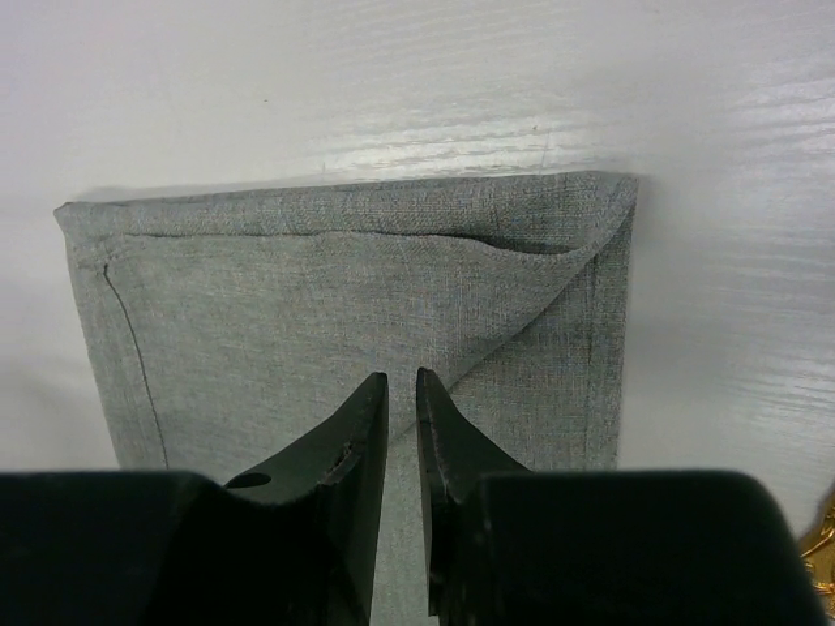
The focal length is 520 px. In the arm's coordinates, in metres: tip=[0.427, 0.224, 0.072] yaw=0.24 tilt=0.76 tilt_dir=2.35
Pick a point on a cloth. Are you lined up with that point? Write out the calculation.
Cloth: pixel (239, 312)
Spot straight below the gripper: (452, 348)
Error right in the picture ≈ -0.099 m
Error up in the picture ≈ 0.005 m
Picture right, in the arm's axes = (cos(yaw), sin(yaw)) = (cos(0.24), sin(0.24)) = (0.971, 0.238)
Picture up, in the arm's axes = (-sin(yaw), cos(yaw)) = (-0.238, 0.971)
Move = error right × picture right + error up × picture up = -0.099 × (0.971, 0.238) + 0.005 × (-0.238, 0.971) = (-0.097, -0.019) m
New position = tip + move = (0.427, 0.224) + (-0.097, -0.019) = (0.330, 0.205) m
Length of the move = √((-0.097)² + (-0.019)²) = 0.099 m
Lined up (within 0.02 m)? 0.099 ≥ 0.02, so no
